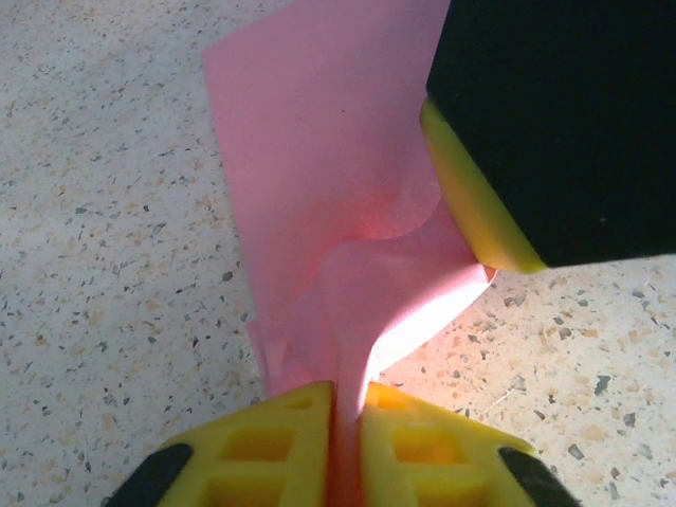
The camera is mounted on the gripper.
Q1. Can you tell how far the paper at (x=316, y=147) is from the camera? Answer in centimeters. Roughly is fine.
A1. 15 centimeters.

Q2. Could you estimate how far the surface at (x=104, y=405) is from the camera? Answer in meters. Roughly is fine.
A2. 0.12 meters.

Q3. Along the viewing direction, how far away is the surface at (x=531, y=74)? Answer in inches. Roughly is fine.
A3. 2 inches.

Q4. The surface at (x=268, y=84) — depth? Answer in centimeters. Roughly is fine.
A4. 17 centimeters.

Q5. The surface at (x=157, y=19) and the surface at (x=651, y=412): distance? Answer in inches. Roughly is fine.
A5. 10 inches.

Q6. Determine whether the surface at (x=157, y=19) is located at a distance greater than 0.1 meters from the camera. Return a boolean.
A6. True

